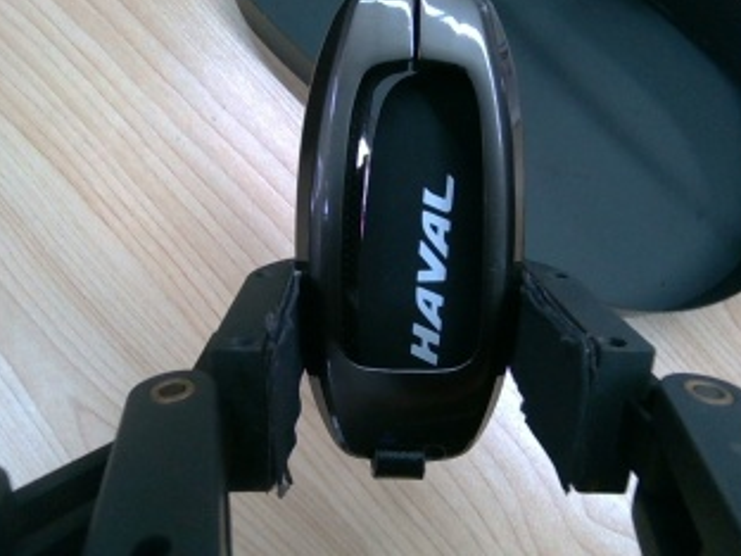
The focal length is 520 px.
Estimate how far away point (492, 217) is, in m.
0.088
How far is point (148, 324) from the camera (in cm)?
21.7
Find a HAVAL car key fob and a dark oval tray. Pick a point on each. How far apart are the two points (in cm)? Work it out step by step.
HAVAL car key fob: pixel (407, 193), depth ≈ 8.9 cm
Dark oval tray: pixel (675, 110), depth ≈ 23.7 cm
Offset in the image plane ≈ 15.0 cm
Depth offset = 23.7 - 8.9 = 14.8 cm
Total distance = √(offset in the image plane² + depth offset²) = √(15.0² + 14.8²) = 21.1 cm
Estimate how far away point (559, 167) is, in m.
0.232
